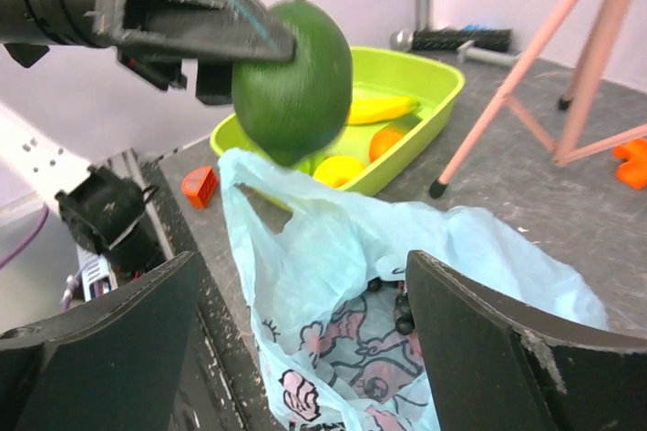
The gripper lines up with the yellow lemon at (x=338, y=169) by moving to the right.
The sideways direction that takes the gripper away from the bag at (x=341, y=366) is left.
Looking at the image, the bag at (x=341, y=366) is positioned relative to the yellow lemon at (x=338, y=169) in this vertical direction: down.
